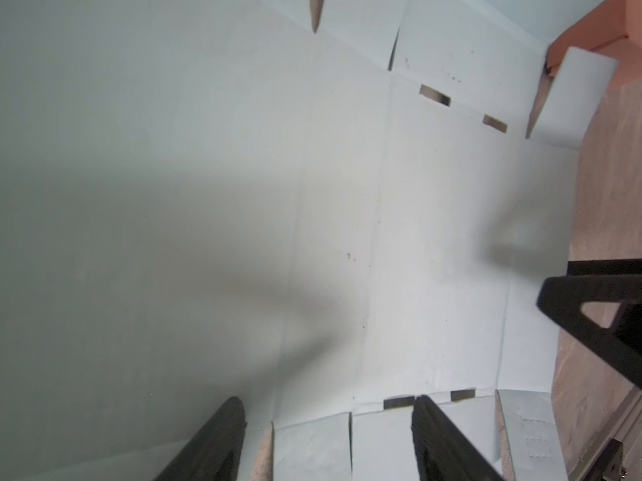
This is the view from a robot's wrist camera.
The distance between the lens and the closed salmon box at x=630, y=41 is eighteen centimetres.
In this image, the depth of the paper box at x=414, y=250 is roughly thirteen centimetres.
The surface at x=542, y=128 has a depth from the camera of seventeen centimetres.
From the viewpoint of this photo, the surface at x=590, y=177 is twenty-seven centimetres away.
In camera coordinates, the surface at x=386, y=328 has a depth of twelve centimetres.
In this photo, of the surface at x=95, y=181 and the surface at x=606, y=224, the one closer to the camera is the surface at x=95, y=181.
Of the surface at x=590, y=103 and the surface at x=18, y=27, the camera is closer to the surface at x=18, y=27.
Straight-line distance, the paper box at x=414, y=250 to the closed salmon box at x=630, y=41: twenty centimetres.
